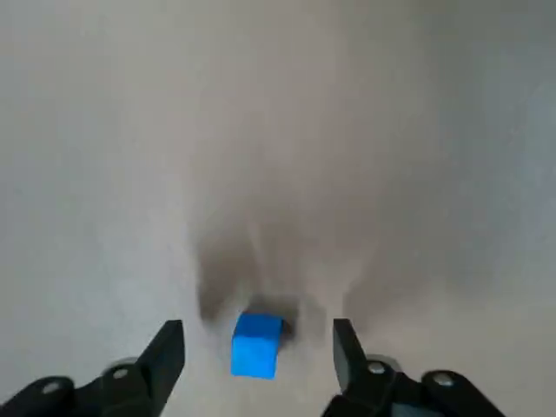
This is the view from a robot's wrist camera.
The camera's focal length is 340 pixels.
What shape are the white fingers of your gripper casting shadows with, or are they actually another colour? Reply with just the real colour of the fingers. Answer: Black
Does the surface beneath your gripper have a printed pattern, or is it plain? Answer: Plain, with soft shadows
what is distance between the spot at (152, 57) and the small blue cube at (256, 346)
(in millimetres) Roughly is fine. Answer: 130
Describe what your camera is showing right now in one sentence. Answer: A small blue cube sits on a plain pale surface between the two black fingers of my gripper, with soft shadows around it.
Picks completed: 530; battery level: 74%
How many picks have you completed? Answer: 530 picks
